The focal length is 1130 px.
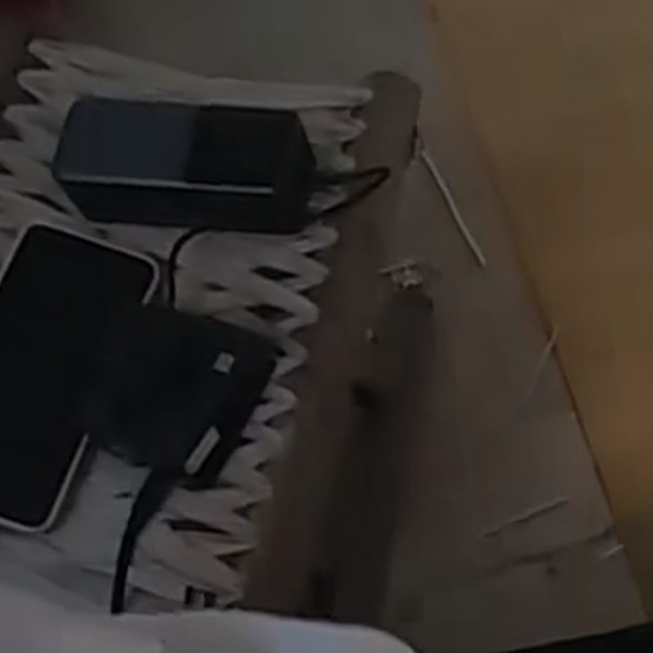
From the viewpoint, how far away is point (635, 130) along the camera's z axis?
1071 mm

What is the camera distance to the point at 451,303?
942 mm

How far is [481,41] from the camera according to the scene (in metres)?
0.969

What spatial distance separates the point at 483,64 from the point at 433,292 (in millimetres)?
210

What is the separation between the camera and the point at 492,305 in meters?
0.937

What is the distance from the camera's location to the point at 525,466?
0.864 meters

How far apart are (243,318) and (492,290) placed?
382 mm

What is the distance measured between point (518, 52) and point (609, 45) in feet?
0.299

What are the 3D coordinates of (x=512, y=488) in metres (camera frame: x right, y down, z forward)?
(0.143, 0.124, 0.854)

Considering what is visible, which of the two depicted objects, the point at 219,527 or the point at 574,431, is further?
the point at 574,431

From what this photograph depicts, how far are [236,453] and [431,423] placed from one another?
306mm

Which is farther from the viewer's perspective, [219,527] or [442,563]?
[442,563]

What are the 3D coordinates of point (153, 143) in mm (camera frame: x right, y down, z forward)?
(-93, -100, 631)

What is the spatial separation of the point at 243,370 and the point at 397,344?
1.051 ft

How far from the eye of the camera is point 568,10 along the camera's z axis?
0.995 metres

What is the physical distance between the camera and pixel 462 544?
0.830m

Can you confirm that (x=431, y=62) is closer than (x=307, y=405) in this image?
No

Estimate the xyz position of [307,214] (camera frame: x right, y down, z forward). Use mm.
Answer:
(-10, -62, 627)

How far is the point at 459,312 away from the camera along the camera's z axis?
93.5 cm

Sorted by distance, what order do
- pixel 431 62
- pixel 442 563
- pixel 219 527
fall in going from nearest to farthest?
pixel 219 527, pixel 442 563, pixel 431 62

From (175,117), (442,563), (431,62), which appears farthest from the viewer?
(431,62)

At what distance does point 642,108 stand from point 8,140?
2.088ft

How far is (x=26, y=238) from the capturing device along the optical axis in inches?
25.70
